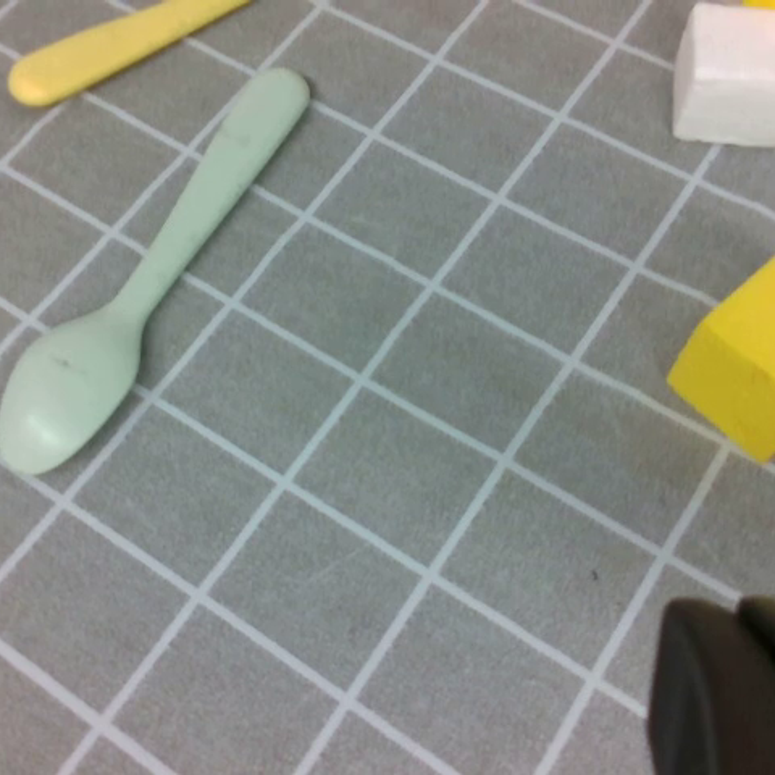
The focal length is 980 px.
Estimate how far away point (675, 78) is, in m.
0.33
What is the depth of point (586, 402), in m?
0.28
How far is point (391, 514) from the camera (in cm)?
27.1
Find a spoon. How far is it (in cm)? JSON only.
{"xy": [150, 275], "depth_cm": 30.2}
